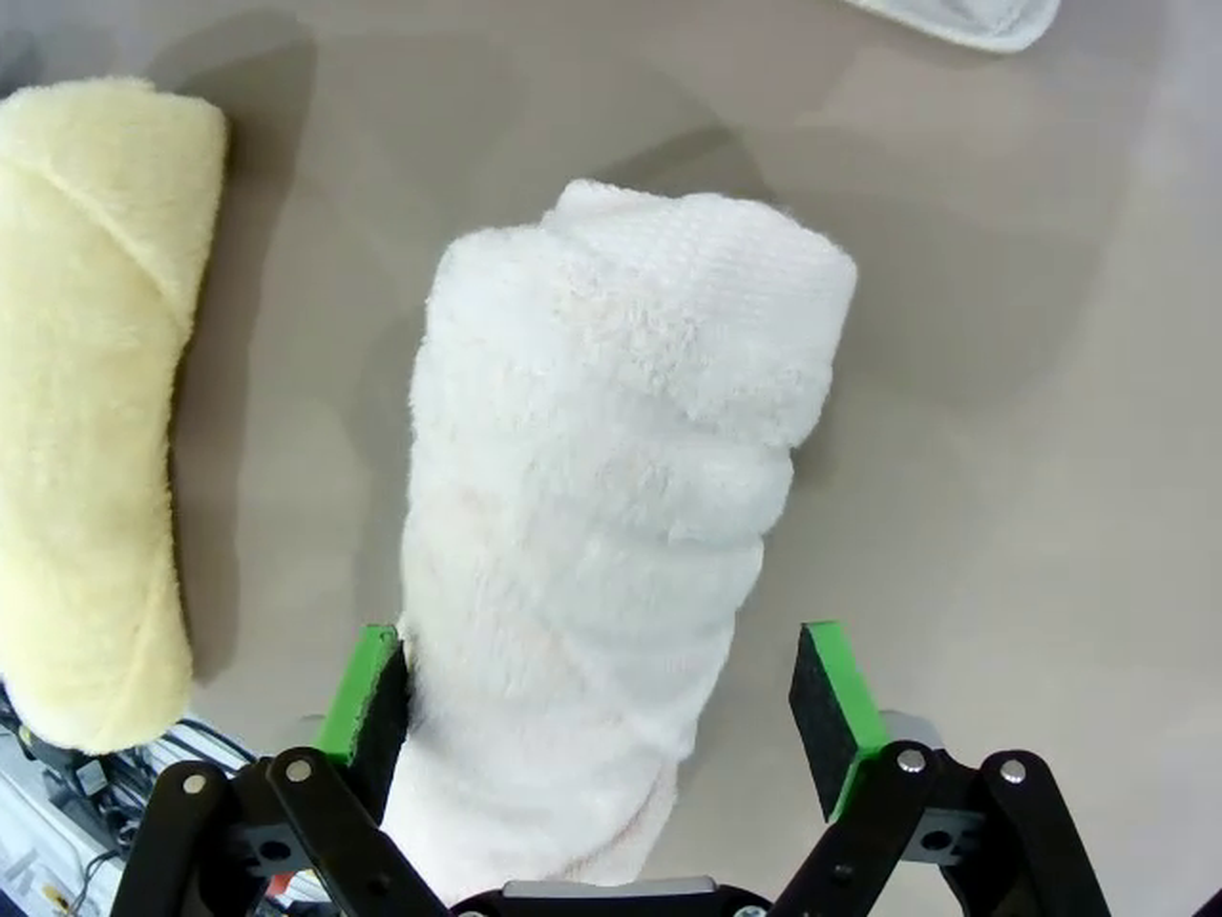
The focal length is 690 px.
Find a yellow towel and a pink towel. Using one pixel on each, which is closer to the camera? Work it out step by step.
Yellow towel: at (96, 402), depth ≈ 14.4 cm
Pink towel: at (611, 518), depth ≈ 10.9 cm
Comparison: 10.9 < 14.4
Answer: pink towel
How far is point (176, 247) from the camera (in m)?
0.148
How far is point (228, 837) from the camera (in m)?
0.084
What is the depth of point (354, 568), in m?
0.202
